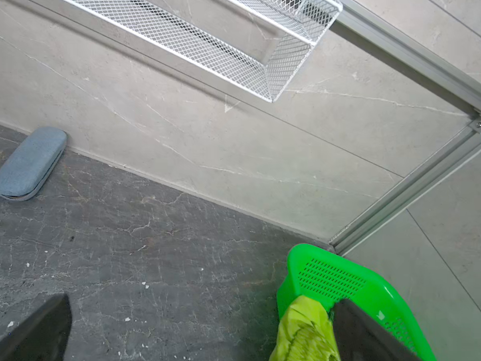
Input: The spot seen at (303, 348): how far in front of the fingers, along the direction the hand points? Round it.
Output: 0.13 metres
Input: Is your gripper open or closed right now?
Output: Your gripper is open, with a wide gap between its two fingers.
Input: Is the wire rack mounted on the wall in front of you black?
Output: No, it's white.
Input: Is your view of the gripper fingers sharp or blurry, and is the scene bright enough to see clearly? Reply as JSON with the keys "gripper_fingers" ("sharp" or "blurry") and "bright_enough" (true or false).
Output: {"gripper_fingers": "blurry", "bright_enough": true}
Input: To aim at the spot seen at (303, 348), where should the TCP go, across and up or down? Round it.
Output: 0.13 metres to the right, 0.25 metres down
